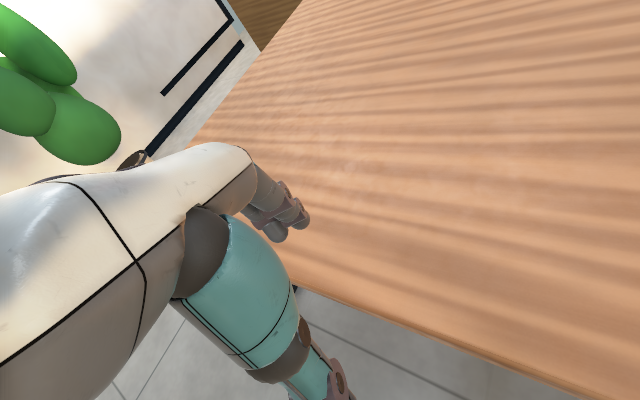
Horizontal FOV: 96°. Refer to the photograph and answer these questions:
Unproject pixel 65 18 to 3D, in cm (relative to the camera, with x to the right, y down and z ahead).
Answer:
(-227.5, -162.2, 258.8)

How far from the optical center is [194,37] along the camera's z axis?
11.492 feet

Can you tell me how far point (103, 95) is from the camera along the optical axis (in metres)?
2.867

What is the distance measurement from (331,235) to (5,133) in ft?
10.751

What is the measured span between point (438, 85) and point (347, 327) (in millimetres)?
934

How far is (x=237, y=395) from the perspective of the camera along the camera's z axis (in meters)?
1.196

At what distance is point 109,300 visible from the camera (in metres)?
0.062

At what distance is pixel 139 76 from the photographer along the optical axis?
121.77 inches

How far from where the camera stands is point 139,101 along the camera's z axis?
10.235 ft

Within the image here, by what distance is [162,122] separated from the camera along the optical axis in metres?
3.327

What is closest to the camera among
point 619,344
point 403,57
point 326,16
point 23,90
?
point 619,344

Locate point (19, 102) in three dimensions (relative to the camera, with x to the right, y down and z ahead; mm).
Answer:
(-1815, -589, 1749)

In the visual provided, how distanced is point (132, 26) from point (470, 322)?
390.8 centimetres

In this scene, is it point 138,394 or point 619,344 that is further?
point 138,394

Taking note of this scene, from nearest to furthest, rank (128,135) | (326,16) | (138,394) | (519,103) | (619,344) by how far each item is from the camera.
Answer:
(619,344)
(519,103)
(326,16)
(138,394)
(128,135)

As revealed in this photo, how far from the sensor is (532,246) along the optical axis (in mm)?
345

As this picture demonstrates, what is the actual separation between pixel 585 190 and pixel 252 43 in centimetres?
435.5

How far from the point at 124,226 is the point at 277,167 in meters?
0.619

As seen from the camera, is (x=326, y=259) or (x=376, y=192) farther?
(x=376, y=192)

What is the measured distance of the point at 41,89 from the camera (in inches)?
74.33

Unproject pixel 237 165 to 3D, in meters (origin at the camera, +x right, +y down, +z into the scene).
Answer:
(-0.038, -0.016, 0.133)

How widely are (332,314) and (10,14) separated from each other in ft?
8.540

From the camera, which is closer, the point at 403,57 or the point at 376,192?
the point at 376,192
